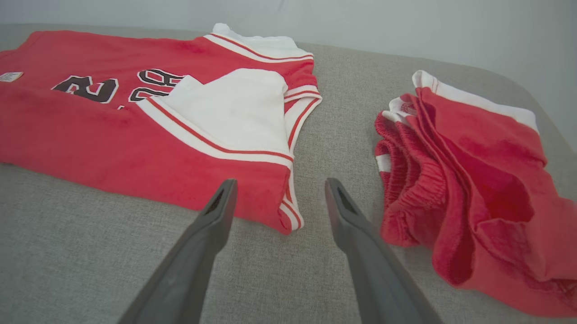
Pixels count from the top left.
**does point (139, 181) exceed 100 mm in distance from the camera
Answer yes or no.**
yes

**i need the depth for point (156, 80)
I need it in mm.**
246 mm

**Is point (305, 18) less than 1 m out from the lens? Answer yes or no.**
yes

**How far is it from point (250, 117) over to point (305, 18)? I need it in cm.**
36.0 cm

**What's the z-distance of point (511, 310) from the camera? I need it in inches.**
5.8 in

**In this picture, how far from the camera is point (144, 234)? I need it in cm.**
16.0 cm

